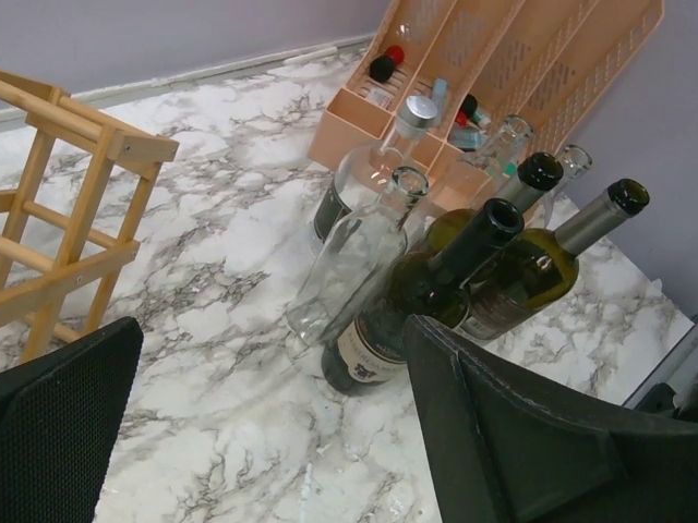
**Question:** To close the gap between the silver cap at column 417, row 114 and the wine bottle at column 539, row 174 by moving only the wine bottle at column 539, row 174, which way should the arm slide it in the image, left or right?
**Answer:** Left.

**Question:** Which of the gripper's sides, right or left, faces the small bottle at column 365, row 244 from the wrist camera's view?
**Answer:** Right.

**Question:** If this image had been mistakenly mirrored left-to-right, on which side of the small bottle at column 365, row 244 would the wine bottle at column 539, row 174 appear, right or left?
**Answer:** Left.

